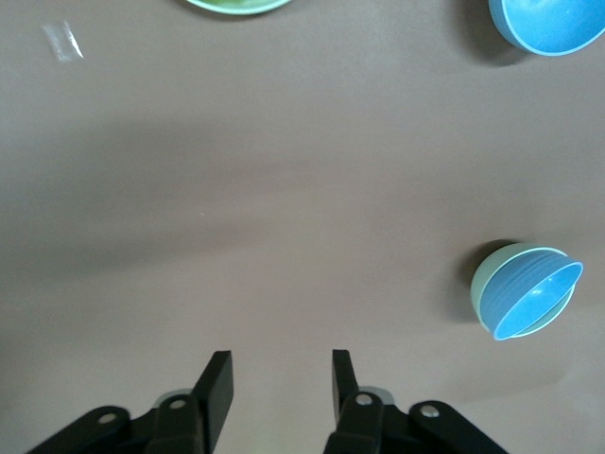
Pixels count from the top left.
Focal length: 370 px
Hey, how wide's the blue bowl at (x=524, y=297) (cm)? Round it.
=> 12 cm.
